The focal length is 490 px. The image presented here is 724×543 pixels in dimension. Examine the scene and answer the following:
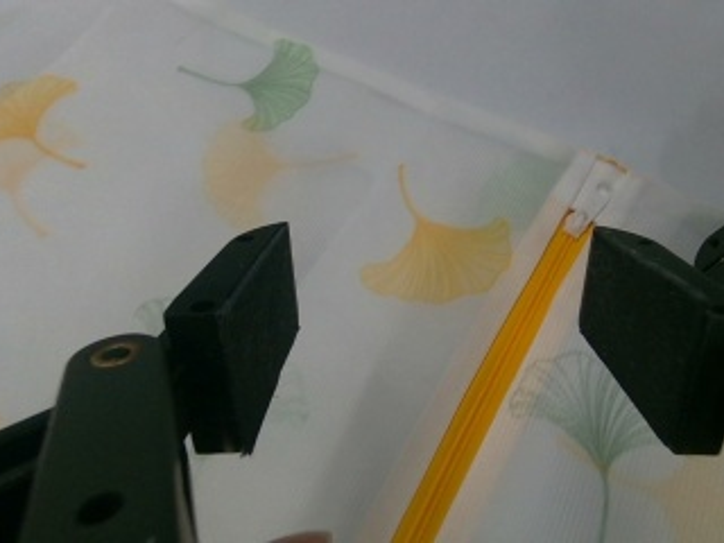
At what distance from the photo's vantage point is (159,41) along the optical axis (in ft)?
0.783

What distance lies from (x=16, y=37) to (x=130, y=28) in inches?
2.21

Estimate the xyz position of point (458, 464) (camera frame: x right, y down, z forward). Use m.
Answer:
(0.028, 0.056, 0.139)

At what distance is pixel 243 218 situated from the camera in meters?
0.188

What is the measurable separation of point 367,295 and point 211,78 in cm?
13.0

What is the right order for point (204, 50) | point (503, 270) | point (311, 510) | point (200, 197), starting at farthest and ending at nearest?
point (204, 50), point (200, 197), point (503, 270), point (311, 510)

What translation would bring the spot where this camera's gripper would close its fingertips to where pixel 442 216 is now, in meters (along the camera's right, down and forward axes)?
(0.015, -0.016, 0.073)

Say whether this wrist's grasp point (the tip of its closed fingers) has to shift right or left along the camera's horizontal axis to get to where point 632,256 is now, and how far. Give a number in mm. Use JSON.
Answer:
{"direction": "right", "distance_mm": 35}

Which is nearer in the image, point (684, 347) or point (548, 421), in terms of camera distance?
point (684, 347)

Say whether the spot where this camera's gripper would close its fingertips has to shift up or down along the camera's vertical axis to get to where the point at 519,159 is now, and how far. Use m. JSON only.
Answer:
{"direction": "up", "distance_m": 0.040}

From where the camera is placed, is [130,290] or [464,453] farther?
[130,290]

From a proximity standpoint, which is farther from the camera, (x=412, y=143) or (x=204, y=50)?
(x=204, y=50)

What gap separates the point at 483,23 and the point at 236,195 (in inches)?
5.62

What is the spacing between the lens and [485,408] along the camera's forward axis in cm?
14.6

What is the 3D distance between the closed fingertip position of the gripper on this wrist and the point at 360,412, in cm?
6.4

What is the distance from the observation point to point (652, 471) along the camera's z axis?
135 millimetres

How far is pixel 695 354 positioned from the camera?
0.231ft

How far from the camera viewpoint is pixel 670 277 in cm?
7.7

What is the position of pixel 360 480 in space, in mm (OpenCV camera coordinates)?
(0, 59, 139)

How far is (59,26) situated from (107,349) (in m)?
0.244

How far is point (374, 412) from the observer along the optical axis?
0.485 feet

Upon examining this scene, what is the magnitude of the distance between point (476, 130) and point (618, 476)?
13.7 cm

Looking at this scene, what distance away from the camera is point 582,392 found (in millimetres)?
146

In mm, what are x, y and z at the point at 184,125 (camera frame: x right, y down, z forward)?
(-74, -61, 214)

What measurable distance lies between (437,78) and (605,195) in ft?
0.293

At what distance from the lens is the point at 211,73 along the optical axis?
0.743ft

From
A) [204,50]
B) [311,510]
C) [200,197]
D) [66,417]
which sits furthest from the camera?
[204,50]
